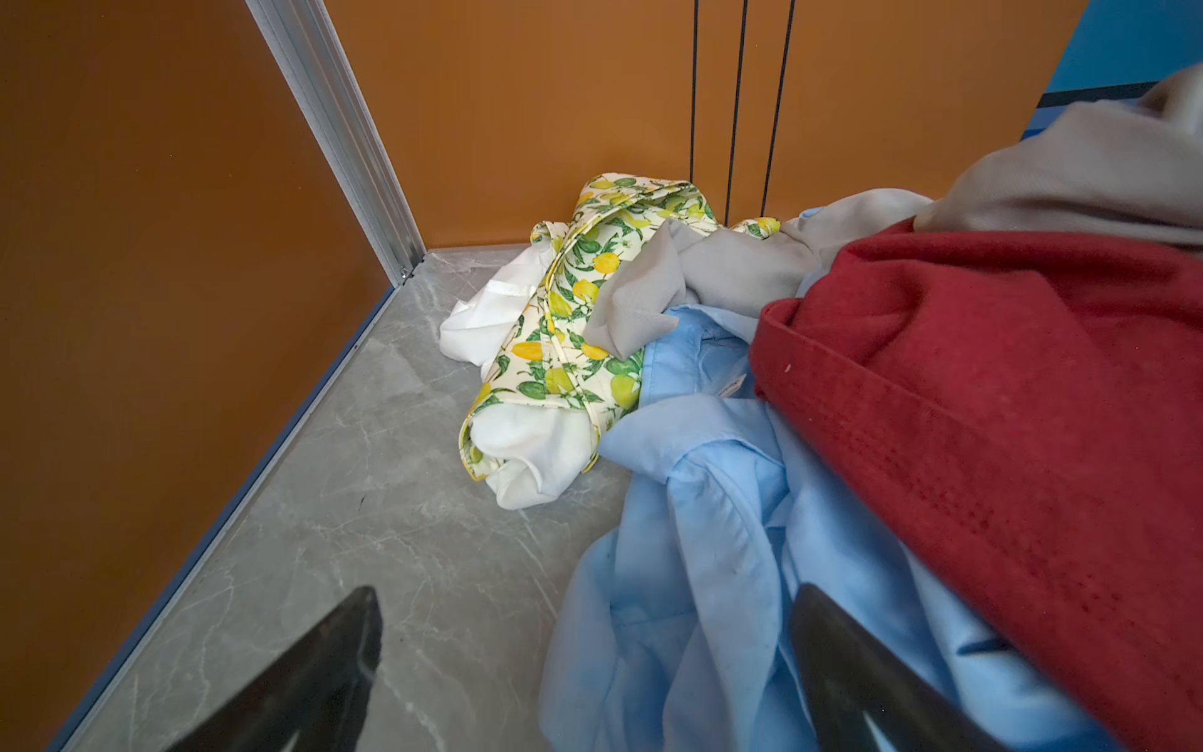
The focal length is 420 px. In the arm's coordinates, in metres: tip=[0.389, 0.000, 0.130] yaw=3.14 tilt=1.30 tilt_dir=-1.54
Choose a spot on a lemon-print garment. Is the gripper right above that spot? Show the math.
Lemon-print garment: pixel (549, 371)
Where the gripper would land: (608, 689)
Offset right in the image ≈ -0.032 m
Offset up in the image ≈ 0.164 m
Image right, in the arm's axes = (cos(yaw), sin(yaw)) = (cos(3.14), sin(3.14)) = (-1.000, 0.002)
Image up, in the arm's axes = (-sin(yaw), cos(yaw)) = (-0.002, -1.000)
Move = offset right × image right + offset up × image up = -0.032 × (-1.000, 0.002) + 0.164 × (-0.002, -1.000) = (0.032, -0.164) m
Target = tip + move = (0.389, 0.000) + (0.032, -0.164) = (0.421, -0.164) m
Length of the move = √(0.032² + (-0.164)²) = 0.167 m
Lined up (within 0.02 m)? 0.167 ≥ 0.02, so no
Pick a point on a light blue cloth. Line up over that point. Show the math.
Light blue cloth: pixel (783, 536)
Where the gripper would land: (608, 689)
Offset right in the image ≈ 0.071 m
Offset up in the image ≈ 0.045 m
Image right, in the arm's axes = (cos(yaw), sin(yaw)) = (cos(3.14), sin(3.14)) = (-1.000, 0.002)
Image up, in the arm's axes = (-sin(yaw), cos(yaw)) = (-0.002, -1.000)
Move = offset right × image right + offset up × image up = 0.071 × (-1.000, 0.002) + 0.045 × (-0.002, -1.000) = (-0.071, -0.045) m
Target = tip + move = (0.389, 0.000) + (-0.071, -0.045) = (0.318, -0.045) m
Length of the move = √((-0.071)² + (-0.045)²) = 0.084 m
Already lined up (within 0.02 m)? 0.084 ≥ 0.02, so no
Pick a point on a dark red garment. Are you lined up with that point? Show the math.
Dark red garment: pixel (984, 369)
Where the gripper would land: (608, 689)
Offset right in the image ≈ 0.125 m
Offset up in the image ≈ 0.059 m
Image right, in the arm's axes = (cos(yaw), sin(yaw)) = (cos(3.14), sin(3.14)) = (-1.000, 0.002)
Image up, in the arm's axes = (-sin(yaw), cos(yaw)) = (-0.002, -1.000)
Move = offset right × image right + offset up × image up = 0.125 × (-1.000, 0.002) + 0.059 × (-0.002, -1.000) = (-0.125, -0.059) m
Target = tip + move = (0.389, 0.000) + (-0.125, -0.059) = (0.264, -0.059) m
Length of the move = √((-0.125)² + (-0.059)²) = 0.138 m
Lined up (within 0.02 m)? 0.138 ≥ 0.02, so no
